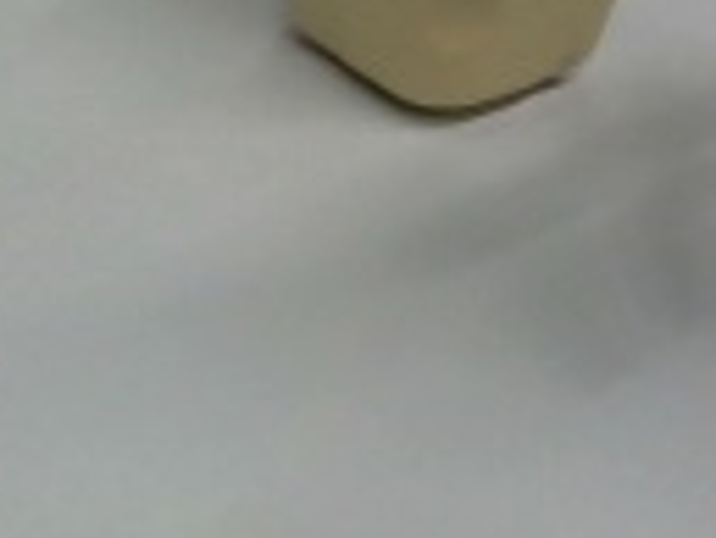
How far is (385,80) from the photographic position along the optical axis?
1.257ft

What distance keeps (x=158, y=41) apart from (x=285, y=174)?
8.1 centimetres

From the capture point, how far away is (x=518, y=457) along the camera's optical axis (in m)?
0.28

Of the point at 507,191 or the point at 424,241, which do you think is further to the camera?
the point at 507,191

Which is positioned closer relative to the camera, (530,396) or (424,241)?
(530,396)

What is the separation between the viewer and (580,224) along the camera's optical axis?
35.6 centimetres

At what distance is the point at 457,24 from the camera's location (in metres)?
0.36

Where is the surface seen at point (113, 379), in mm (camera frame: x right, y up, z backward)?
(-56, -25, -273)

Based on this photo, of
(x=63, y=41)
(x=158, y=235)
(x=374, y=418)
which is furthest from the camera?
(x=63, y=41)

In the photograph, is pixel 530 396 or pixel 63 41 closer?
pixel 530 396

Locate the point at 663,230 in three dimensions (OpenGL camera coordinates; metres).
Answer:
(0.083, 0.010, -0.362)

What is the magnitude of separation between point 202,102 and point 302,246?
0.07 m

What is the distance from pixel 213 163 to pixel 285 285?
55mm

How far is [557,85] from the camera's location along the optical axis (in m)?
0.42

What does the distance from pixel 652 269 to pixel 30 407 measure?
0.17 m

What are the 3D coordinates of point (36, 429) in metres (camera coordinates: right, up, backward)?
(-0.070, -0.035, -0.256)

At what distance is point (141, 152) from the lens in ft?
1.14

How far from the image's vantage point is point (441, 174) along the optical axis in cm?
36.5

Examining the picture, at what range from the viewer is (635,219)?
0.36 metres

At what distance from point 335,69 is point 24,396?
181 mm

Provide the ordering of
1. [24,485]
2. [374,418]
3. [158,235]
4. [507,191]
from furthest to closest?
[507,191]
[158,235]
[374,418]
[24,485]

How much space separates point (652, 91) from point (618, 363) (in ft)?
0.47

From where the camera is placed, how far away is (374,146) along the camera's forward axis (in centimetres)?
36.9
